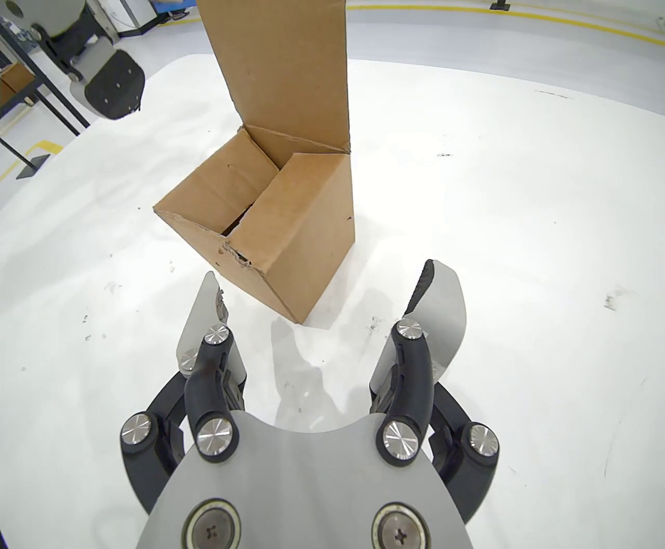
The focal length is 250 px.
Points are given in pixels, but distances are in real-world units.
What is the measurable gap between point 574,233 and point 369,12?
291.1cm

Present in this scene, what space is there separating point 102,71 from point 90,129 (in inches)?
13.08

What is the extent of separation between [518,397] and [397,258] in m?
0.110

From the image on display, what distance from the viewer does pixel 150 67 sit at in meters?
2.212

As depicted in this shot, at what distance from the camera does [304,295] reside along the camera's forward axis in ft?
0.521

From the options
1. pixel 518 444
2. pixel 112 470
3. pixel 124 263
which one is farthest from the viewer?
pixel 124 263

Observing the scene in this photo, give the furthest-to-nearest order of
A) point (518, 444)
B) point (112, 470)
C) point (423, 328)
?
point (112, 470)
point (518, 444)
point (423, 328)

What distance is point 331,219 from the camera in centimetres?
14.7

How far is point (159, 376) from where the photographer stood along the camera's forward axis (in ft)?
0.587

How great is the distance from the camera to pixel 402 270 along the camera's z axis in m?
0.180

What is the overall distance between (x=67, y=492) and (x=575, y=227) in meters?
0.404

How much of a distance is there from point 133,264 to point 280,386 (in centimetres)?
18.8

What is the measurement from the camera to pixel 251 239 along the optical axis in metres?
0.123

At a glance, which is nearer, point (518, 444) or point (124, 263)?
point (518, 444)

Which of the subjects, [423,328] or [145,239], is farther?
[145,239]

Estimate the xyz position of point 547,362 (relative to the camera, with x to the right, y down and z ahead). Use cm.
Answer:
(13.3, 5.6, 13.4)

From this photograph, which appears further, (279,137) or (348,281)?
(348,281)

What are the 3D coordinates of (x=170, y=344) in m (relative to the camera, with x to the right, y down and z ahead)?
(-0.113, 0.060, 0.189)

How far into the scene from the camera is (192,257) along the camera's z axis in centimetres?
22.6

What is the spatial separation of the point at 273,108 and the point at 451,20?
261.8cm

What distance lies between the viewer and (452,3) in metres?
1.862

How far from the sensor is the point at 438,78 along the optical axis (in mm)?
278

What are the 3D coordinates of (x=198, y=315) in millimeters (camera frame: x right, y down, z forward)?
(-48, 19, 99)
